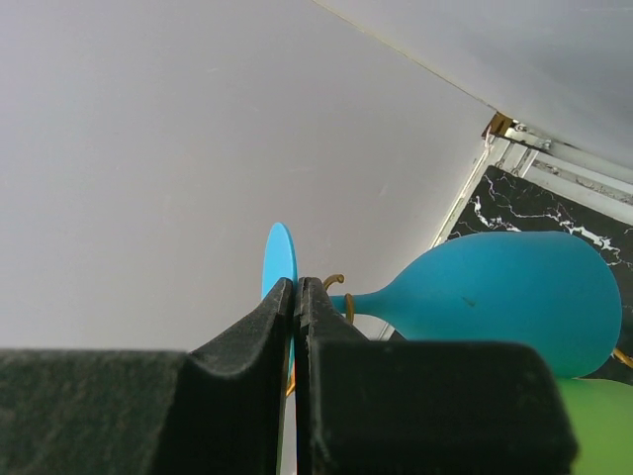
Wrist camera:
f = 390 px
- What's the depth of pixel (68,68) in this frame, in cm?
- 34.5 cm
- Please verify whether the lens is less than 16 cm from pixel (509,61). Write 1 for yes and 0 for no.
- 0
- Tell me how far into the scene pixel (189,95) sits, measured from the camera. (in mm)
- 393 mm
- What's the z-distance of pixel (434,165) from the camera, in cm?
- 55.1 cm
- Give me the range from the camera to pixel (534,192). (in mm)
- 465 mm
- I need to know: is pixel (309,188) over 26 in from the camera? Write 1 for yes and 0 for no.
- 0
